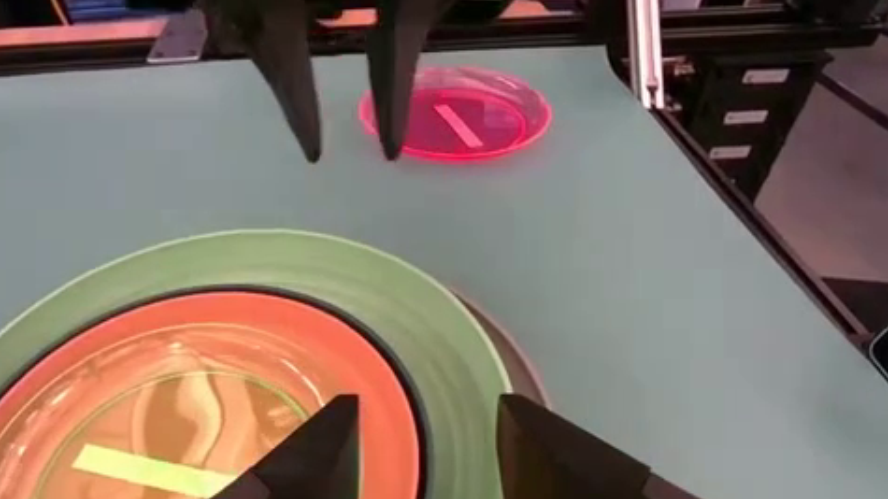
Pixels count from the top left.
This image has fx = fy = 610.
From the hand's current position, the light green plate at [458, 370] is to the right.
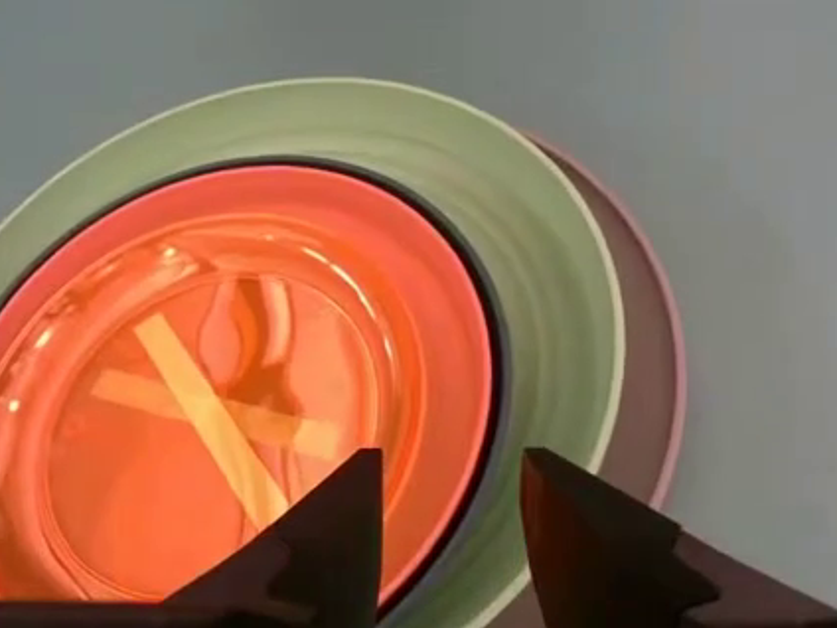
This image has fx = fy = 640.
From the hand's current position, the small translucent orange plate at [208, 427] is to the left.
